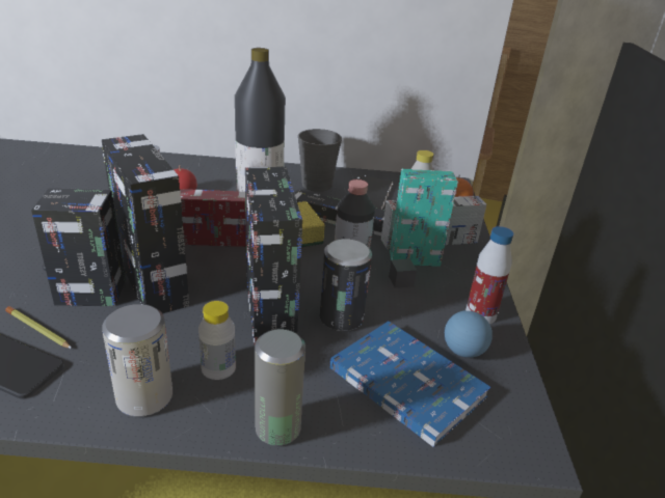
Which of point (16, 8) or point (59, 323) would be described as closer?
point (59, 323)

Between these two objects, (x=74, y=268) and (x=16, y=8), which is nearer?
(x=74, y=268)

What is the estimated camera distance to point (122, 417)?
668 mm

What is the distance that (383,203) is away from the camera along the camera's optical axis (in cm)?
116.3

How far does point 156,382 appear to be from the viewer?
0.650 metres

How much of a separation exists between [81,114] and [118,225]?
561mm

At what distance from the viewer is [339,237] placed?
96.0 cm

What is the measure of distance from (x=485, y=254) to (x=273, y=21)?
676mm

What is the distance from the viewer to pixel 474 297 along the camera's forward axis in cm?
85.2

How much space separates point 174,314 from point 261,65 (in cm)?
42.9

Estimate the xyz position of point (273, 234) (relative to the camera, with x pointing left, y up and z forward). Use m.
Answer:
(0.072, 0.017, 0.698)

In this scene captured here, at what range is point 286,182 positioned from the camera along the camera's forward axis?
78.0 centimetres

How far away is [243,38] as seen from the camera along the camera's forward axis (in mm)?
1181

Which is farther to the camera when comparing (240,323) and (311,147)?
(311,147)

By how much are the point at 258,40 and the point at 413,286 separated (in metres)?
0.623

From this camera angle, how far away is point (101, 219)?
0.762 m

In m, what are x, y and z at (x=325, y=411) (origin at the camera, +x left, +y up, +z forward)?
(0.008, -0.199, 0.697)
